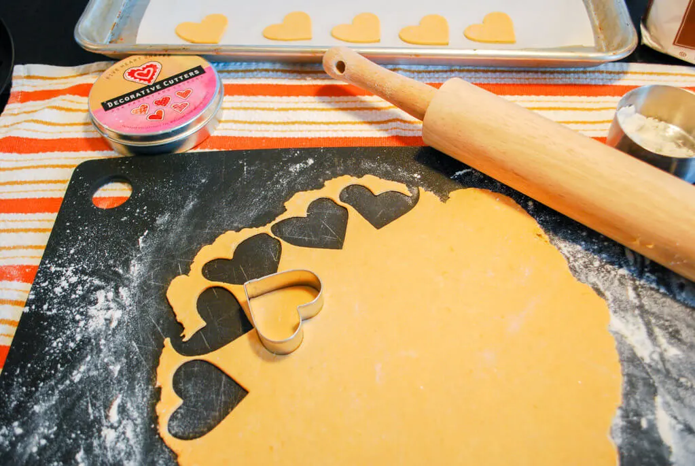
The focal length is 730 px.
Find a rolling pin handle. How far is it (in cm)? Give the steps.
Location: (379, 80)
Endpoints: (325, 55), (429, 105)
Apparent span = √((429 - 325)² + (105 - 55)²) = 115 px
True span ≈ 8.5 cm
Distance from the camera = focal length · true span / apparent span = 730 · 8.5 / 115 = 54.0 cm
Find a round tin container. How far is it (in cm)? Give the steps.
Location: (155, 103)
Endpoints: (90, 113), (222, 94)
Apparent span = √((222 - 90)² + (113 - 94)²) = 133 px
True span ≈ 10.3 cm
Distance from the camera = focal length · true span / apparent span = 730 · 10.3 / 133 = 56.5 cm
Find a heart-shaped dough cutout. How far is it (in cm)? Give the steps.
Location: (204, 30)
Endpoints: (176, 35), (225, 26)
Apparent span = √((225 - 176)² + (35 - 26)²) = 50 px
True span ≈ 4.3 cm
Distance from the camera = focal length · true span / apparent span = 730 · 4.3 / 50 = 62.8 cm
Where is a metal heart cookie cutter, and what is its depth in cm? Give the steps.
Location: (301, 309)
Endpoints: (276, 353), (291, 270)
Apparent span = √((291 - 276)² + (353 - 270)²) = 84 px
True span ≈ 5.4 cm
Distance from the camera = focal length · true span / apparent span = 730 · 5.4 / 84 = 46.9 cm
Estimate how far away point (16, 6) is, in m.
0.709
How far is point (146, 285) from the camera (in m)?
0.489
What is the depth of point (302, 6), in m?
0.645
